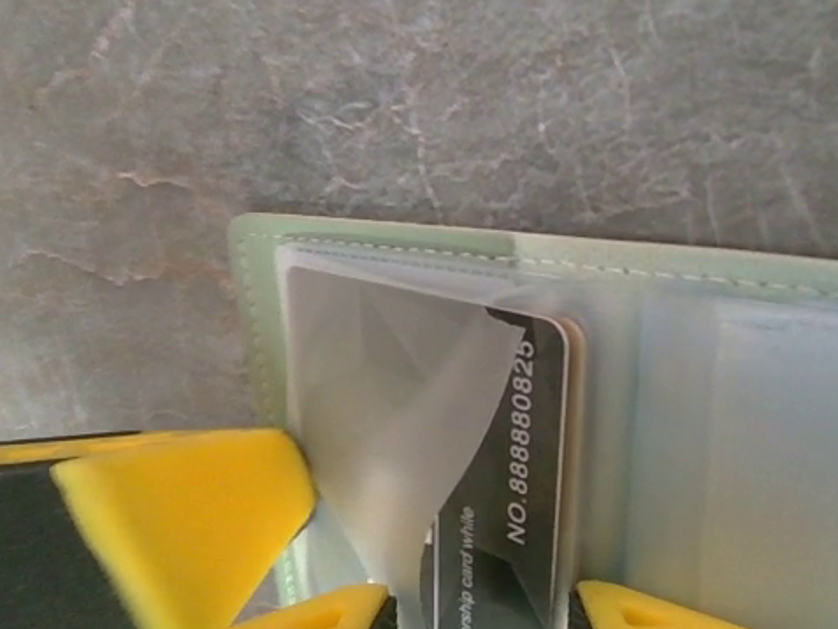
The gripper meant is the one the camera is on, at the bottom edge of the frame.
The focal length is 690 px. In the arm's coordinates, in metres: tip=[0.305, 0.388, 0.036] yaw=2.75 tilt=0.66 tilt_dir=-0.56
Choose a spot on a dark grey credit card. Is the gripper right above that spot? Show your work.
Dark grey credit card: at (515, 466)
Going straight down, the gripper lands at: (516, 580)
Error right in the image ≈ -0.001 m
Error up in the image ≈ 0.019 m
Image right, in the arm's axes = (cos(yaw), sin(yaw)) = (cos(2.75), sin(2.75)) = (-0.924, 0.382)
Image up, in the arm's axes = (-sin(yaw), cos(yaw)) = (-0.382, -0.924)
Move = error right * image right + error up * image up = -0.001 * (-0.924, 0.382) + 0.019 * (-0.382, -0.924) = (-0.006, -0.018) m
New position = tip + move = (0.305, 0.388) + (-0.006, -0.018) = (0.299, 0.370) m
Length of the move = sqrt((-0.006)^2 + (-0.018)^2) = 0.019 m
Lined up (within 0.02 m)? 0.019 < 0.02, so yes
